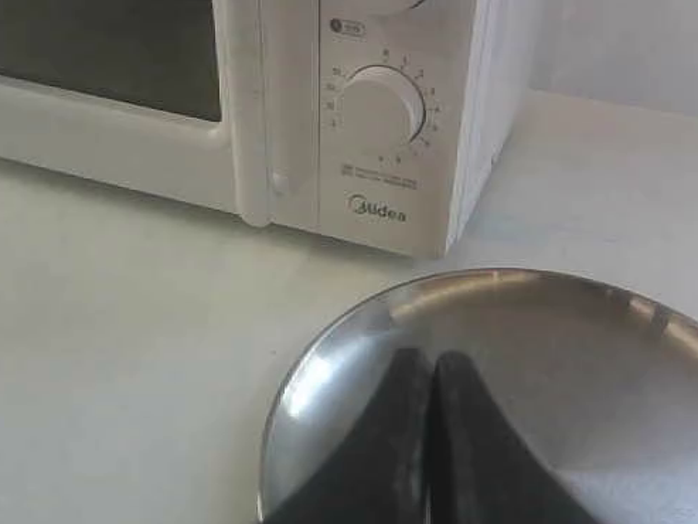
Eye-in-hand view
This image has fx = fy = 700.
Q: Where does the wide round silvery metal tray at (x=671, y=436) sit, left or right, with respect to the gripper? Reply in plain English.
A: Hmm, right.
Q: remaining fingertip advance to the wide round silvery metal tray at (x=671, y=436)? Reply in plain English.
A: The wide round silvery metal tray at (x=671, y=436): 18.6 cm.
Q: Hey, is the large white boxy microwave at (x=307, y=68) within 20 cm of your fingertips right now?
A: no
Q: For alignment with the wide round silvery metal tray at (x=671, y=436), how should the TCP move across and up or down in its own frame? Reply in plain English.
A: Aligning the claw with the wide round silvery metal tray at (x=671, y=436) in the gripper frame takes 12.1 cm right and 15.1 cm down.
